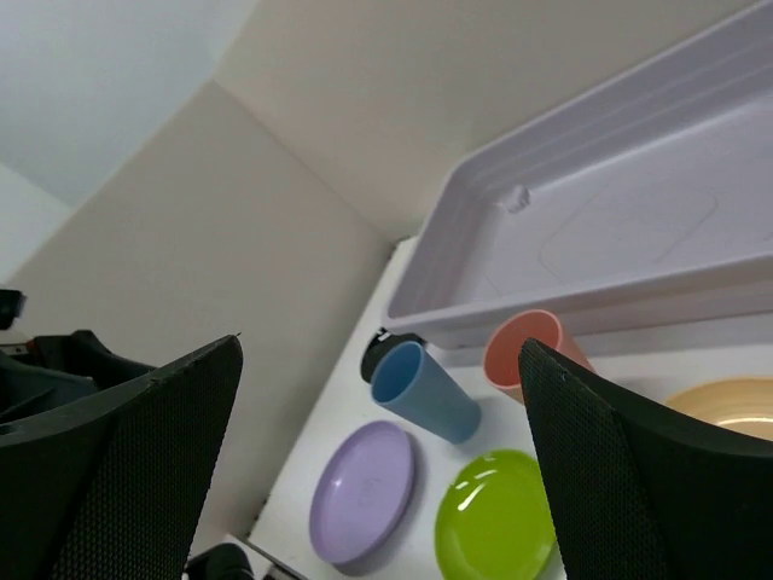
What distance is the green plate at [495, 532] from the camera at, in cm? About 48.2 centimeters
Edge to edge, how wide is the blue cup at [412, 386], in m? About 0.071 meters
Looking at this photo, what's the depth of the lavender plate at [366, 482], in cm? About 67.5 centimeters
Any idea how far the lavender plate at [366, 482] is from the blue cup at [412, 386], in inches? About 9.1 inches
